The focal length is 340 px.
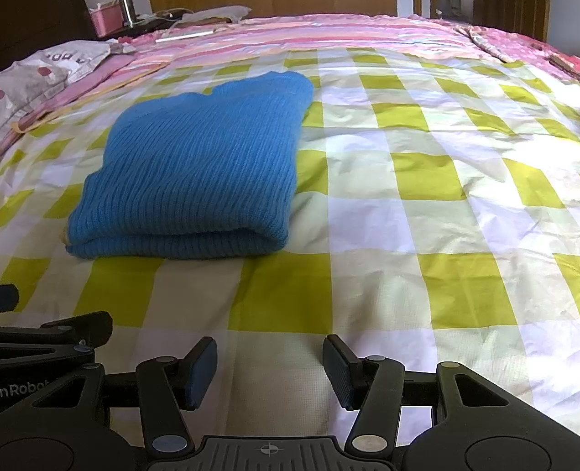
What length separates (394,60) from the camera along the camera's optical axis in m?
0.49

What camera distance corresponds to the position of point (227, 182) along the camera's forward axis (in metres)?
0.20

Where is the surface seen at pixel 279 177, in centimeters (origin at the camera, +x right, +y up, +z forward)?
(-0.6, 3.5, 20.8)

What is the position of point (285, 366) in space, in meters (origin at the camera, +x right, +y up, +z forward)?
(-0.002, -0.063, 0.156)

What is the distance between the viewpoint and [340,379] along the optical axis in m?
0.10

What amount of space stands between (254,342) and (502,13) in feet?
10.71

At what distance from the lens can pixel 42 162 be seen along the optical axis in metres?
0.36

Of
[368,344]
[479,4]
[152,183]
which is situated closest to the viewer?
[368,344]

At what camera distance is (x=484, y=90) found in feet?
1.31

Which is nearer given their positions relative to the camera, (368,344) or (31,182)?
(368,344)

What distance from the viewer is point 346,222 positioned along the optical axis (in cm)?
22.6

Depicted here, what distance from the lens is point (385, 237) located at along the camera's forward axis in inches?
8.40

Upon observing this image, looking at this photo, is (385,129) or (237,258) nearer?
(237,258)

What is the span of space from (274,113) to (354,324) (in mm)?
163

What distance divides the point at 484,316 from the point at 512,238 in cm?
7.6

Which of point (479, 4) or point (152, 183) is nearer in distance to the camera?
point (152, 183)

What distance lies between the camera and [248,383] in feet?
0.50

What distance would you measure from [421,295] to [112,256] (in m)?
0.20

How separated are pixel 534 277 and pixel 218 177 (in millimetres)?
210

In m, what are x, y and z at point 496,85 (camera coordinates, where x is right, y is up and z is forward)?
(0.320, 0.237, 0.420)

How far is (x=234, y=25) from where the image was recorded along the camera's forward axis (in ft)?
3.50

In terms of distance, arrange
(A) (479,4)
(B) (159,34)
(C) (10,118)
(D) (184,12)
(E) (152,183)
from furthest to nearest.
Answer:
(A) (479,4) → (D) (184,12) → (B) (159,34) → (C) (10,118) → (E) (152,183)

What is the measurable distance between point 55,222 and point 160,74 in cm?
45.2
